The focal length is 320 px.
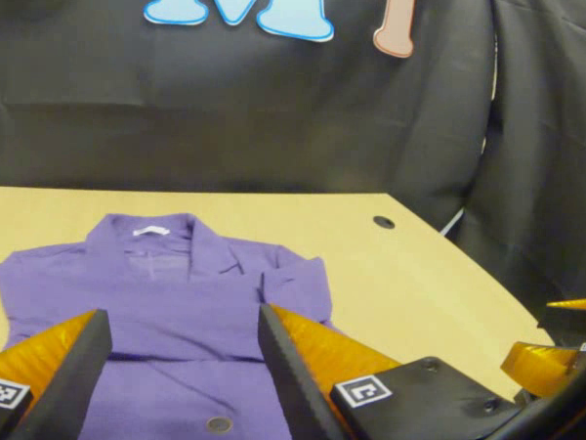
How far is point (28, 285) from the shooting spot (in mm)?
257

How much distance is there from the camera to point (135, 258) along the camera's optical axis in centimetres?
41.6

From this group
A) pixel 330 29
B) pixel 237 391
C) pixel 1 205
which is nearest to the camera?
pixel 237 391

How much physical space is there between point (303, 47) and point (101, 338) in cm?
67.5

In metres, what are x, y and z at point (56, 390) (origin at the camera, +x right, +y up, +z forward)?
(-0.061, -0.063, 0.060)

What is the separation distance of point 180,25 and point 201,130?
25.2 cm

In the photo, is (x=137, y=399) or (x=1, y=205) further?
(x=1, y=205)

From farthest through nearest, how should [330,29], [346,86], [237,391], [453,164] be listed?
[453,164], [346,86], [330,29], [237,391]

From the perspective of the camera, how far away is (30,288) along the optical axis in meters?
0.25

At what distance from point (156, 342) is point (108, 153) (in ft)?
1.57

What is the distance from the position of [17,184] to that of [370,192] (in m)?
0.91

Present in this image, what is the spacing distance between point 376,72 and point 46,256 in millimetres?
807

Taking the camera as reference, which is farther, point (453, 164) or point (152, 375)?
point (453, 164)

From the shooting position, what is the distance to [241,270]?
456 mm

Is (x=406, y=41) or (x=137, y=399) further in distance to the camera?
(x=406, y=41)

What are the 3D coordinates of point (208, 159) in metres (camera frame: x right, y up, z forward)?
(-0.178, 0.146, 0.637)

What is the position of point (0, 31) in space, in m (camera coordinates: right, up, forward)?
(-0.544, 0.426, 0.298)

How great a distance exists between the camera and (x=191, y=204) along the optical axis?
596 millimetres

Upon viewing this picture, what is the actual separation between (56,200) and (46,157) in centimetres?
12.8

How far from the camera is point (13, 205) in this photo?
40.0cm

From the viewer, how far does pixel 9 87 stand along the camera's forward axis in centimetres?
37.1

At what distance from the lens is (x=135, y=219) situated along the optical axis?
1.579 ft

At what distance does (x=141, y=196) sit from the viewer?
571 millimetres
